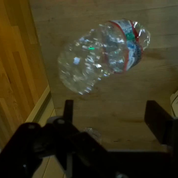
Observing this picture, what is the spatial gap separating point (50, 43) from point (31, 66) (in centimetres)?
110.9

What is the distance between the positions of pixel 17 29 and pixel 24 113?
0.775 metres

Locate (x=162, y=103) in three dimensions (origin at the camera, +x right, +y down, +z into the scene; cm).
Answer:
(16.0, 3.1, 40.9)

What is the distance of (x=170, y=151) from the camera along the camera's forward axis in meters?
0.093

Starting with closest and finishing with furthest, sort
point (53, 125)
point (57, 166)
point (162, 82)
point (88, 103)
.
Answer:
point (53, 125)
point (162, 82)
point (88, 103)
point (57, 166)

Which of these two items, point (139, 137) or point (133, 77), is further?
point (139, 137)

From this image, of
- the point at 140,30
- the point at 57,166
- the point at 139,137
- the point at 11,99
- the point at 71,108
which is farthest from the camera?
the point at 11,99

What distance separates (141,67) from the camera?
37.2 centimetres

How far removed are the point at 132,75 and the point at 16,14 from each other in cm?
111.7

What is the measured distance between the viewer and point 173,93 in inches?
15.38

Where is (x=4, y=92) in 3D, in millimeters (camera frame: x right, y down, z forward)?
(-751, 28, 1558)

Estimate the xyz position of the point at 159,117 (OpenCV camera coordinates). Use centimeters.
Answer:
(5.3, 2.1, 14.0)

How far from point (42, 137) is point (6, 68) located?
1478 millimetres

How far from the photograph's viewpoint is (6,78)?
148.1cm

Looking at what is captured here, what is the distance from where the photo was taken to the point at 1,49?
1.346 m

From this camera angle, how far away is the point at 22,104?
5.292 ft

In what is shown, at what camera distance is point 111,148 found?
0.497 meters

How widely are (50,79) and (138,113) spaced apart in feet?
0.711

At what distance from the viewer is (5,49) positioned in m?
1.341

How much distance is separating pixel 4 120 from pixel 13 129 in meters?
0.135

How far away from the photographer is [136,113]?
0.431 m

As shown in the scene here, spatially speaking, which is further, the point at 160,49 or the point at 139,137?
the point at 139,137

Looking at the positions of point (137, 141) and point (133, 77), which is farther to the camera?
point (137, 141)
